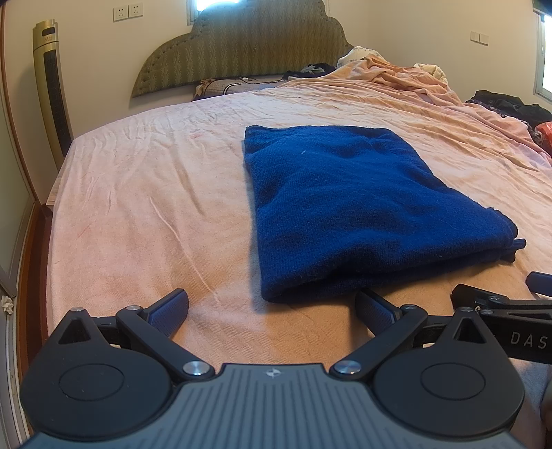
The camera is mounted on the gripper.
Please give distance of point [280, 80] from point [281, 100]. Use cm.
95.0 cm

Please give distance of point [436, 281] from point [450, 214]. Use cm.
5.7 cm

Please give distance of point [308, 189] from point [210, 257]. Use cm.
8.4 cm

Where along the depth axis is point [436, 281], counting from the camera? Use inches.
6.1 in

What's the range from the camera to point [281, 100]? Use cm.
60.9 cm

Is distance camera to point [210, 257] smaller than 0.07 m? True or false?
False

